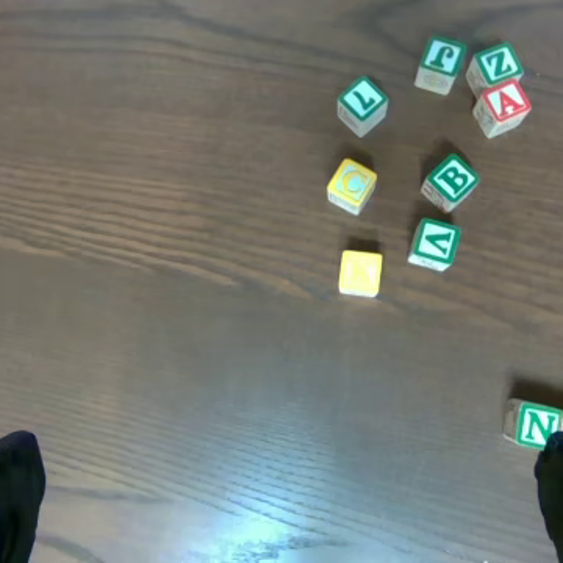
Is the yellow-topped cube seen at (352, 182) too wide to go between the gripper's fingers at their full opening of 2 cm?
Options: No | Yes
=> Yes
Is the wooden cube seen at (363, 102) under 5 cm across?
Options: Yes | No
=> Yes
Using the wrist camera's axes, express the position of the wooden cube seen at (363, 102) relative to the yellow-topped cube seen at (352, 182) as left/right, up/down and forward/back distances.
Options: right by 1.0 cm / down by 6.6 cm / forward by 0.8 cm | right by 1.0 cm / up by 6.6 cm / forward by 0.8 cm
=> right by 1.0 cm / up by 6.6 cm / forward by 0.8 cm
